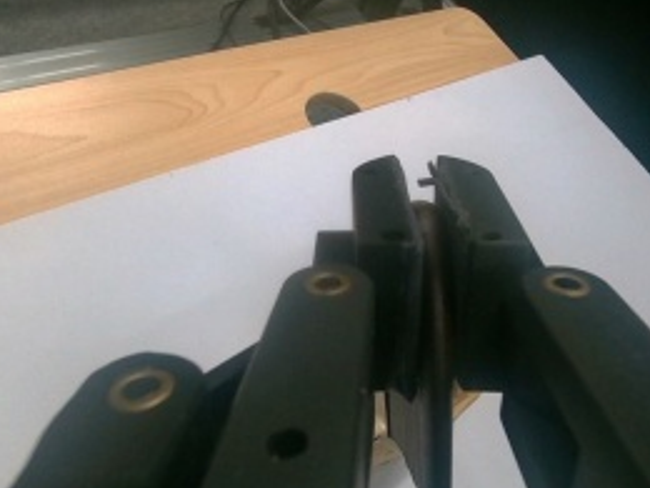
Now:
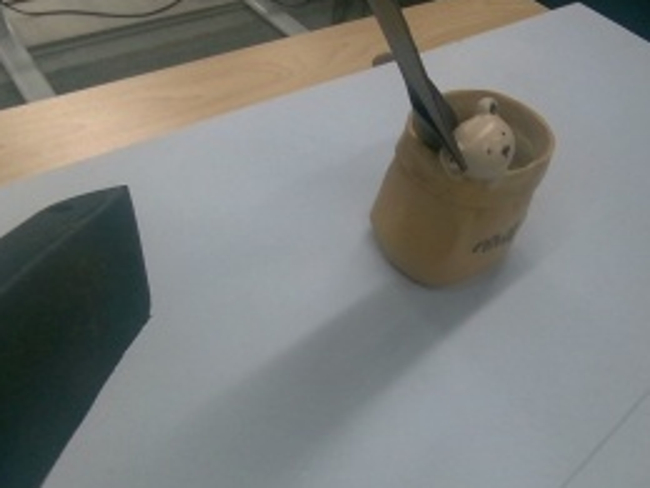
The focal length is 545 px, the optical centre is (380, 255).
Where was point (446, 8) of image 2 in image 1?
[401, 32]
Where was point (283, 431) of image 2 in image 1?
out of view
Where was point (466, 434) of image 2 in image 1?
out of view
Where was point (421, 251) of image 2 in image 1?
hidden
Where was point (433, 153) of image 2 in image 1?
hidden
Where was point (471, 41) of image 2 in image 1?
[421, 100]
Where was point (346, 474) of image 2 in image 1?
out of view
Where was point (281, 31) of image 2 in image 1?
out of view
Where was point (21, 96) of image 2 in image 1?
out of view
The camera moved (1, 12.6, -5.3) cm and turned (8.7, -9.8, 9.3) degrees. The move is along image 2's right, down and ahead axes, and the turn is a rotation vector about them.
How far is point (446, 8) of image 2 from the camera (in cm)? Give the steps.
In image 1: (401, 32)
Lens distortion: small
Corrected for the turn = (401, 32) rotated by (-8.7, 9.8, -9.3) degrees = (463, 113)
Disparity in y = 113 - 8 = 105 px
Pixels from centre = 113 - 255 = -142 px
Depth = (focal length * move down - pixels from centre * move ahead) / disparity = (545 * 12.6 - (-142) * (-5.3)) / 105 = (6867 - 752.6) / 105 = 6114.4 / 105 = 58.2 cm
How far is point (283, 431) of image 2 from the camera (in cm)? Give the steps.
In image 1: out of view, so can't triangulate
Depth ~ 23.1 cm
